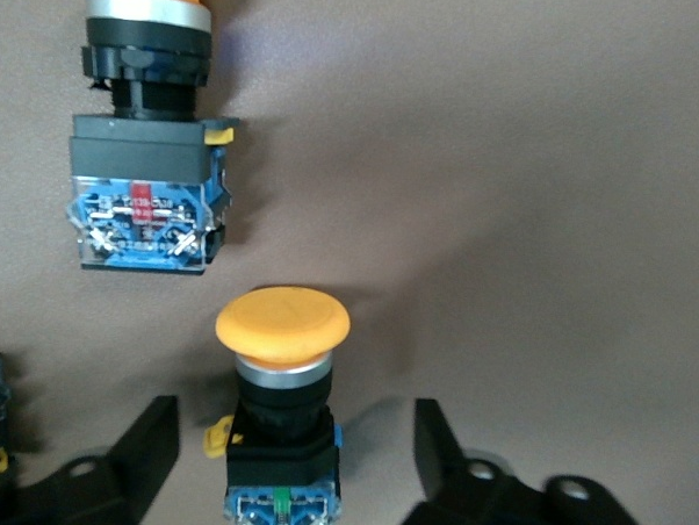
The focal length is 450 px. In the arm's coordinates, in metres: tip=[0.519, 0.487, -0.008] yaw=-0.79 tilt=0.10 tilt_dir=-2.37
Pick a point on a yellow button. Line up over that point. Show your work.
Yellow button: at (281, 397)
Going straight down, the gripper lands at: (300, 411)
Error right in the image: about -0.002 m
Error up in the image: about 0.026 m
Image right, in the arm's axes = (cos(yaw), sin(yaw)) = (cos(-0.79), sin(-0.79)) = (0.704, -0.710)
Image up, in the arm's axes = (-sin(yaw), cos(yaw)) = (0.710, 0.704)
Move = error right * image right + error up * image up = -0.002 * (0.704, -0.710) + 0.026 * (0.710, 0.704) = (0.017, 0.020) m
Target = tip + move = (0.519, 0.487) + (0.017, 0.020) = (0.536, 0.507) m
Distance to move = sqrt(0.017^2 + 0.020^2) = 0.026 m
Lined up before the move (within 0.02 m)? 0.026 >= 0.02, so no
